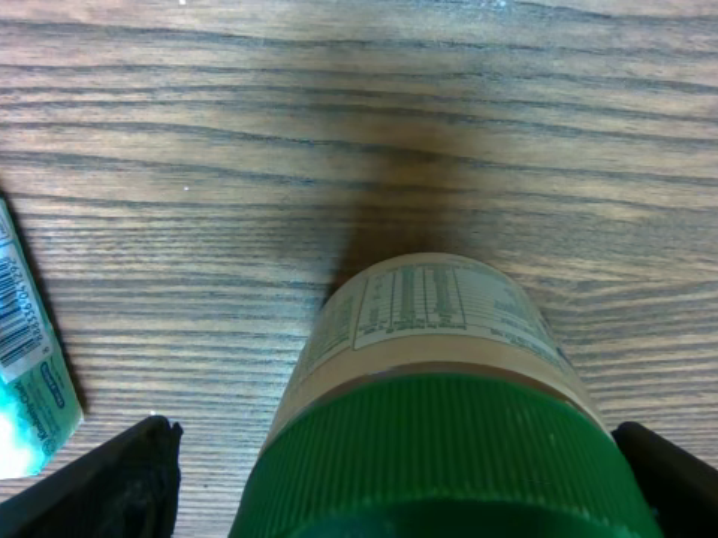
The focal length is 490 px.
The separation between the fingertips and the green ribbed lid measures 35 millimetres.
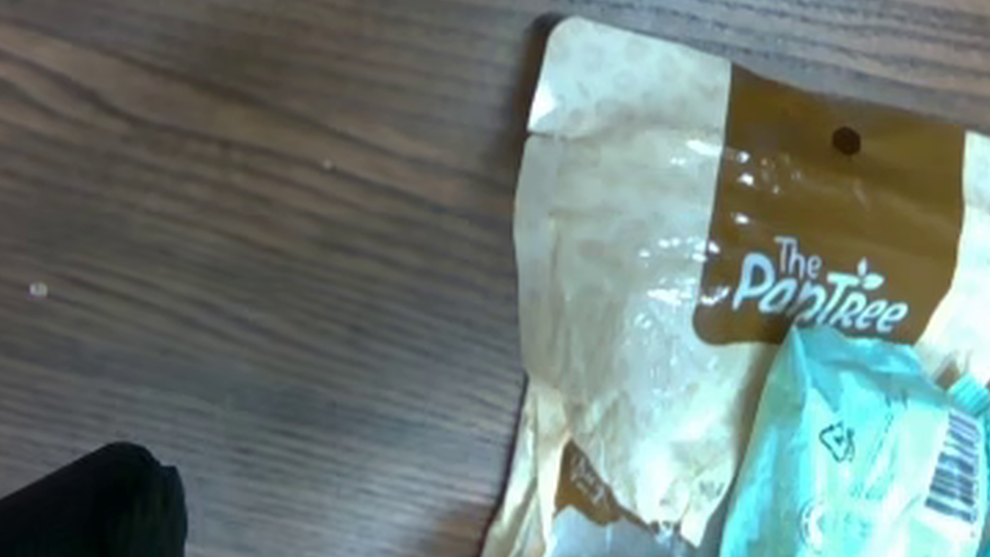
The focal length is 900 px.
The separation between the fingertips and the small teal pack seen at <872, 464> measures 125 millimetres.
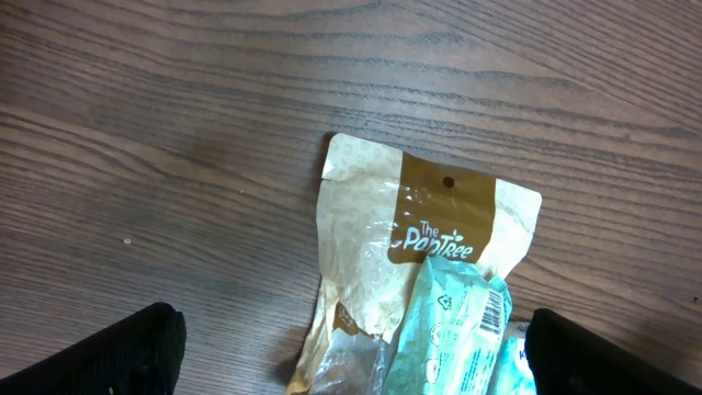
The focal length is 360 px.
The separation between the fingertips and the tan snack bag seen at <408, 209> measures 114 millimetres.
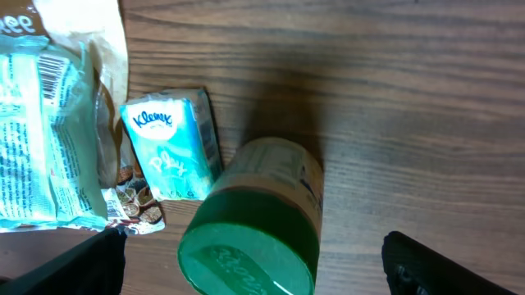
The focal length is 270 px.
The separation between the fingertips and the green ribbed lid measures 19 millimetres.
